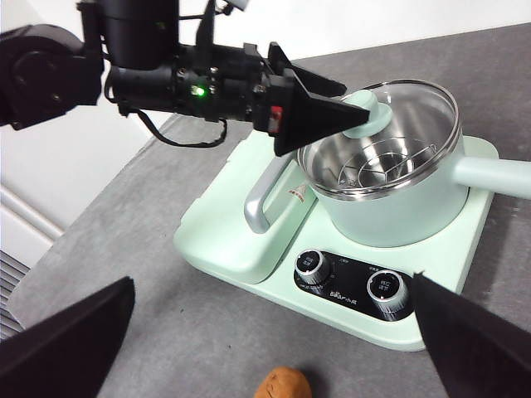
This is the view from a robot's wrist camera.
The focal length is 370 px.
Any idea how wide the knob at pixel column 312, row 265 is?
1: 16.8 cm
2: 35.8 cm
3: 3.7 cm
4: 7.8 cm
3
